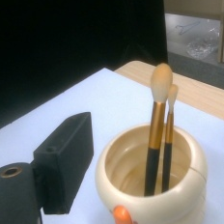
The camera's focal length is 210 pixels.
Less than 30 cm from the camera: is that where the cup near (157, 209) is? yes
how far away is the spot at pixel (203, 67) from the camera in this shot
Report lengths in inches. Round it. Depth: 62 in.
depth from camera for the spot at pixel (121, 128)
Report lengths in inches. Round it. It's roughly 14 in from the lens.
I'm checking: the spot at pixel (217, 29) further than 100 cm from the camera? yes
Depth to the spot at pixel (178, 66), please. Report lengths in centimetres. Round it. It's roughly 173 cm from the lens.
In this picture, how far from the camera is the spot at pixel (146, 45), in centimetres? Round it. Maybe 121 cm.
